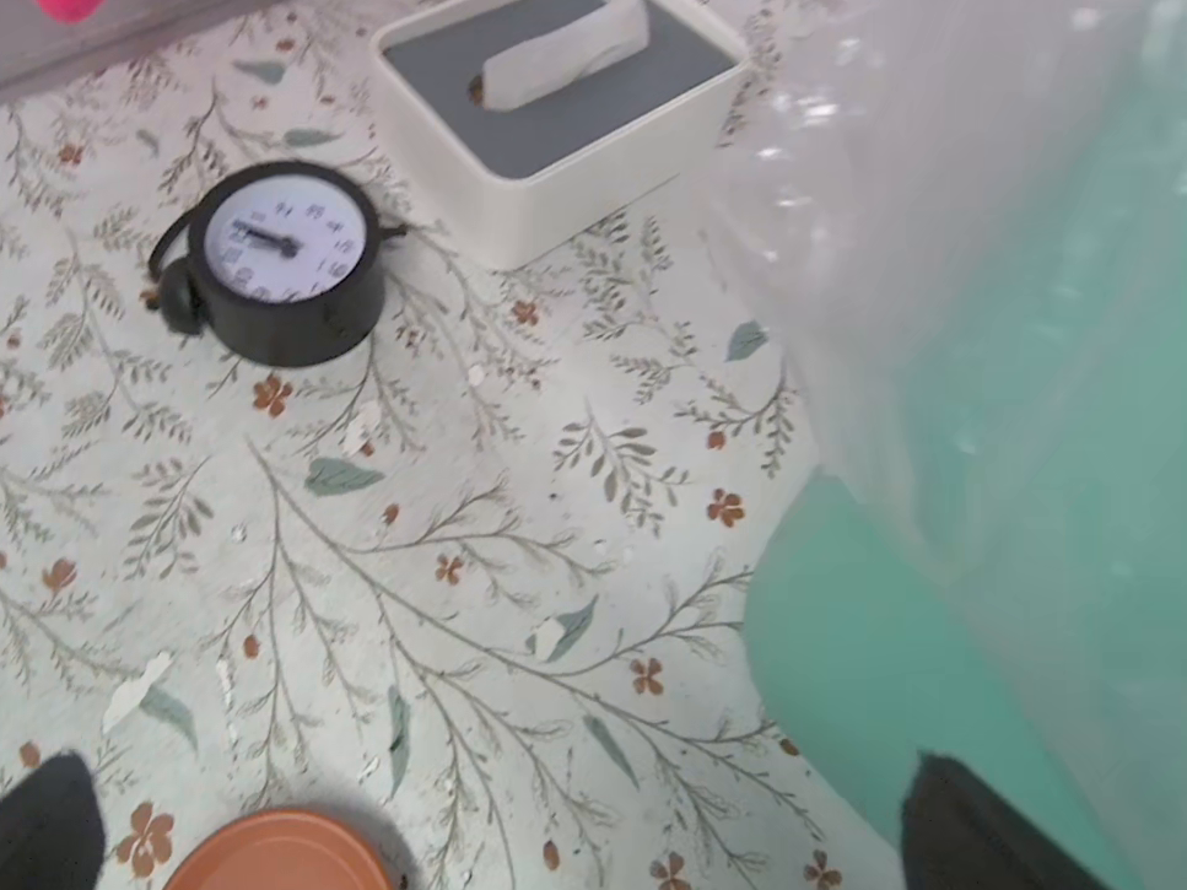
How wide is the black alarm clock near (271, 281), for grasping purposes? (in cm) Close to 9.9 cm.
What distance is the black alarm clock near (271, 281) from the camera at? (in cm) About 36.0 cm from the camera.
